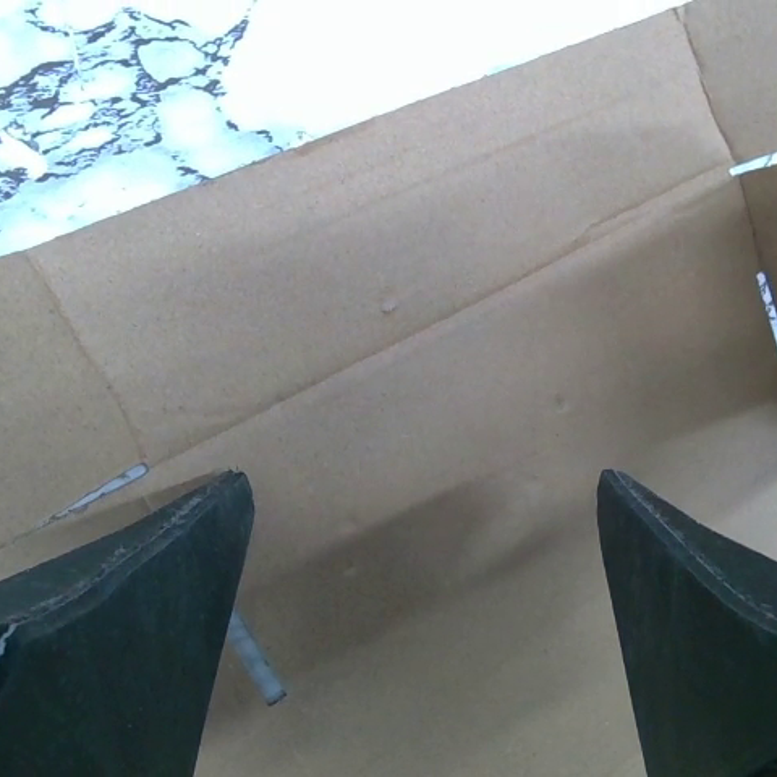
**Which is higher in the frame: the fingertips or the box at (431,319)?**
the box at (431,319)

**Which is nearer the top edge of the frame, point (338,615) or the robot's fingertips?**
the robot's fingertips

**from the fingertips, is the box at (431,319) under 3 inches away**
yes

